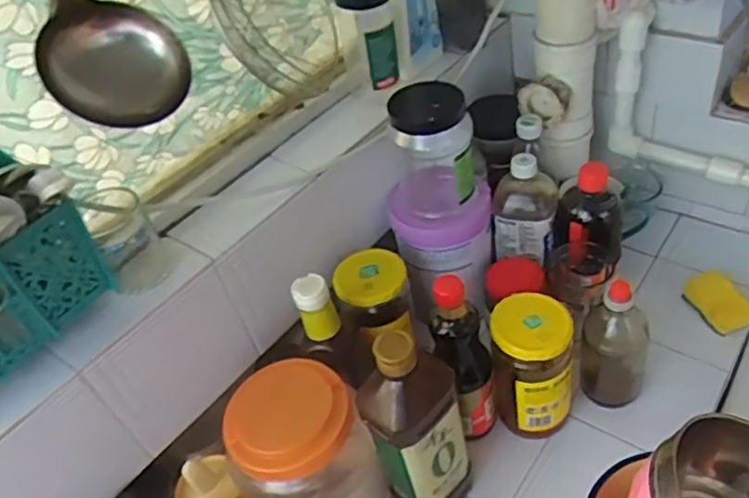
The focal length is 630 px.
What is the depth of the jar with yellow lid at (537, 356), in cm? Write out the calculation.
Edges: (532, 292), (532, 437)
True span ≈ 16.3 cm
Apparent span = 437 - 292 = 145 px
Distance from the camera = focal length × true span / apparent span = 630 × 16.3 / 145 = 70.8 cm
